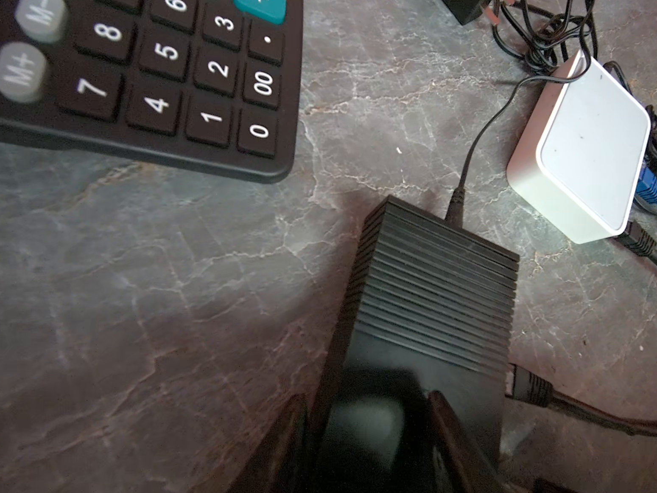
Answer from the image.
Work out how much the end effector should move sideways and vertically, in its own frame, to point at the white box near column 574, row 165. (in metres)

right by 0.120; up by 0.053

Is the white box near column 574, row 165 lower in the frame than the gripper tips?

no

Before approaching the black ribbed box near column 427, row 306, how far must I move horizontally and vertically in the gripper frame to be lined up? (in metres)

right by 0.023; up by 0.022

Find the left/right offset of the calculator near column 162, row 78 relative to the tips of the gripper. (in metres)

left by 0.073

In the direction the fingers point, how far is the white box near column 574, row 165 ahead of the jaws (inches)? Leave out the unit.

4.0

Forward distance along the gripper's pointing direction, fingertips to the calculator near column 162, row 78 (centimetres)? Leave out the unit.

5.9

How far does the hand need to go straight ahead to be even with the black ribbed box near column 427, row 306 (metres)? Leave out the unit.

0.022

